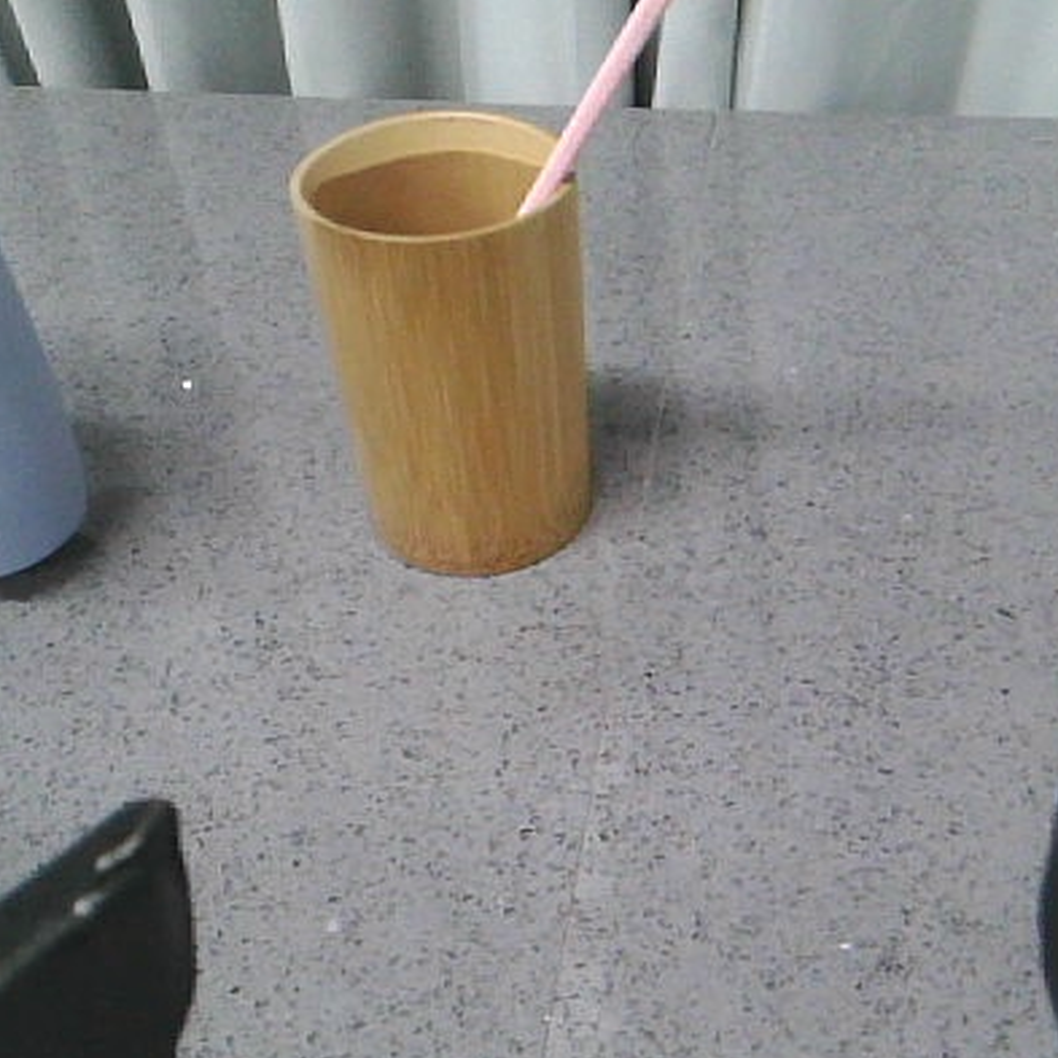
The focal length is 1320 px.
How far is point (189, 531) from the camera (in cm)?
46.1
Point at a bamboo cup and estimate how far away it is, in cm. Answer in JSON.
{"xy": [450, 302], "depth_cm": 36.4}
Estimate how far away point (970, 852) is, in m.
0.356
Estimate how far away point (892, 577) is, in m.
0.435
